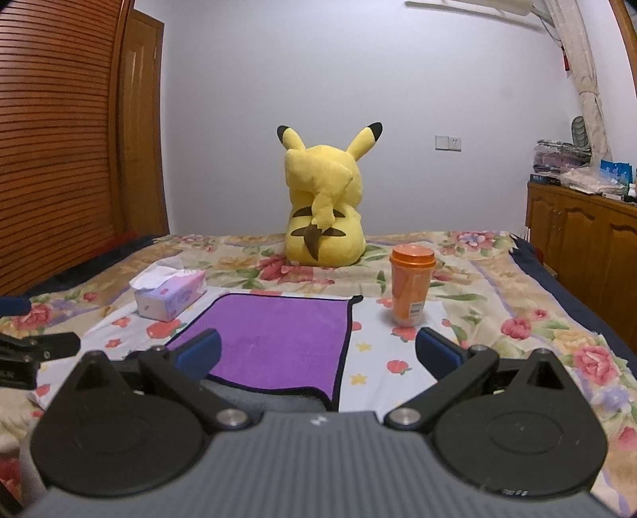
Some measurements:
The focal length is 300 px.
Q: Which is farther out, the orange cup or the yellow plush toy?
(A) the orange cup
(B) the yellow plush toy
A: (B)
Q: To pick up the orange cup, how wide is it across?
(A) 3.2 cm
(B) 1.6 cm
(C) 6.4 cm
A: (C)
